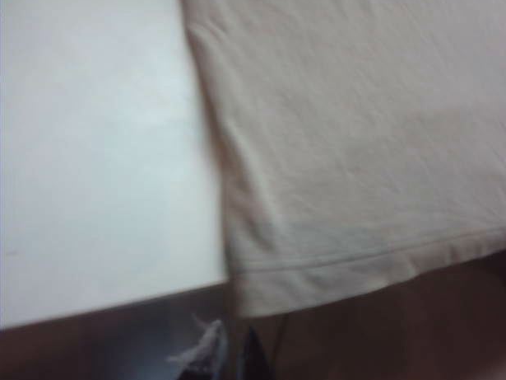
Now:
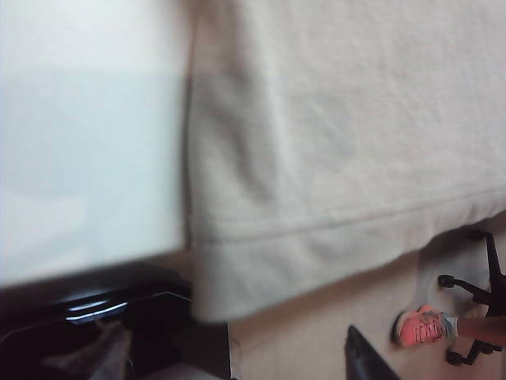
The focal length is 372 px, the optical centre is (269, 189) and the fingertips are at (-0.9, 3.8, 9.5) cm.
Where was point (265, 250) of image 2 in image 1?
[274, 277]
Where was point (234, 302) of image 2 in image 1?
[259, 306]
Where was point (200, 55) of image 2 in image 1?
[226, 183]
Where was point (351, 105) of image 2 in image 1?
[321, 193]
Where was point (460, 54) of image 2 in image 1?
[405, 147]
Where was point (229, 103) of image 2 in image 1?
[242, 202]
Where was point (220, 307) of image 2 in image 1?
[250, 308]
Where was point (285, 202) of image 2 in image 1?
[283, 250]
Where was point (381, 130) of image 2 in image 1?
[348, 204]
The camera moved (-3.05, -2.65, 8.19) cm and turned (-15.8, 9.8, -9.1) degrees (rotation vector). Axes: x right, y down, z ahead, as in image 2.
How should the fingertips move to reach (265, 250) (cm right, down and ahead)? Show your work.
Same point in image 1: (274, 277)
Lens distortion: small
Without the rotation = (274, 277) rotated by (15.8, -9.8, 9.1) degrees = (205, 168)
Disparity in y = 168 - 250 = -82 px
Pixels from centre = 168 - 189 = -21 px
Depth = (focal length * move down - pixels from centre * move ahead) / disparity = (372 * (-2.65) - (-21) * 8.19) / (-82) = (-985.8 - (-171.99)) / (-82) = -813.81 / (-82) = 9.9 cm
Right of the camera = (x - centre x) * depth / focal length = (265 - 269) * 9.9 / 372 = -0.1 cm
Down from the camera = (y - centre y) * depth / focal length = (250 - 189) * 9.9 / 372 = 1.6 cm
Offset = (right, down, depth) - fingertips = (-0.1, 1.6, 9.9) - (-0.9, 3.8, 9.5) = (0.8, -2.2, 0.4) cm
If I closed now, would that point be between the fingertips? maybe
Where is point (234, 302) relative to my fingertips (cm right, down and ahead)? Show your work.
Same point in image 1: (259, 306)
Lens distortion: small
Without the rotation = (259, 306) rotated by (15.8, -9.8, 9.1) degrees = (186, 193)
Disparity in y = 193 - 302 = -109 px
Pixels from centre = 193 - 189 = 4 px
Depth = (focal length * move down - pixels from centre * move ahead) / disparity = (372 * (-2.65) - 4 * 8.19) / (-109) = (-985.8 - 32.76) / (-109) = -1018.56 / (-109) = 9.3 cm
Right of the camera = (x - centre x) * depth / focal length = (234 - 269) * 9.3 / 372 = -0.9 cm
Down from the camera = (y - centre y) * depth / focal length = (302 - 189) * 9.3 / 372 = 2.8 cm
Offset = (right, down, depth) - fingertips = (-0.9, 2.8, 9.3) - (-0.9, 3.8, 9.5) = (0.0, -1.0, -0.2) cm
If I closed now, would that point be between the fingertips? yes
